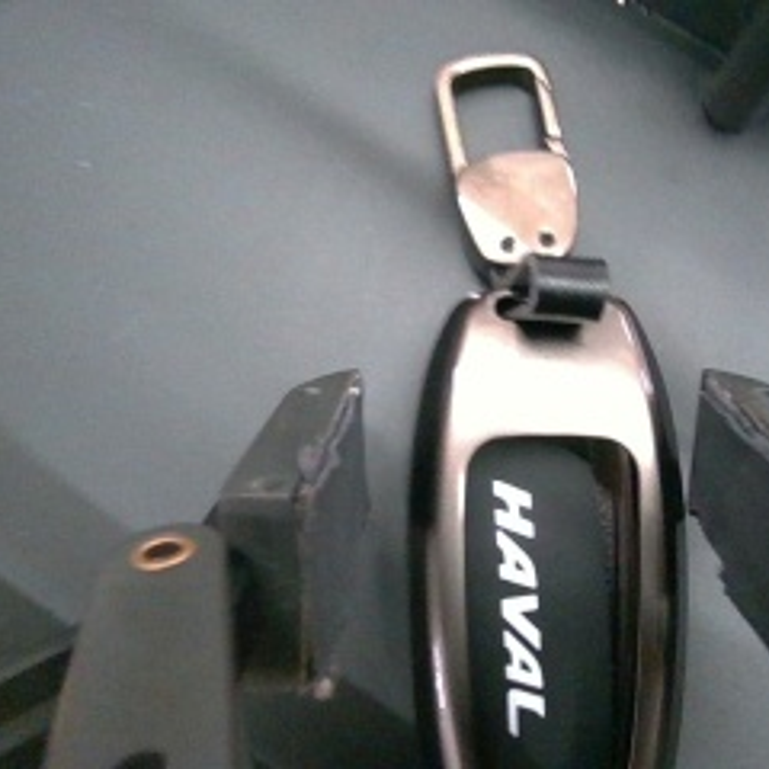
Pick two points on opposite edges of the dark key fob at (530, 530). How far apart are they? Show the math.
Real span: about 3.5 cm
Opposite edges: (411, 530), (680, 530)
Span in the image = 680 - 411 = 269 px
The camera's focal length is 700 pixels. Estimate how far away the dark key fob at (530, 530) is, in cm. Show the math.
Depth = focal length * real span / span in the image = 700 * 3.5 / 269 = 9.1 cm
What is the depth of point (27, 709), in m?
0.060
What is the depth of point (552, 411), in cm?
9.2
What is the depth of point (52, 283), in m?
0.125
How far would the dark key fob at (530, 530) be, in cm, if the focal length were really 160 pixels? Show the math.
Depth = focal length * real span / span in the image = 160 * 3.5 / 269 = 2.1 cm
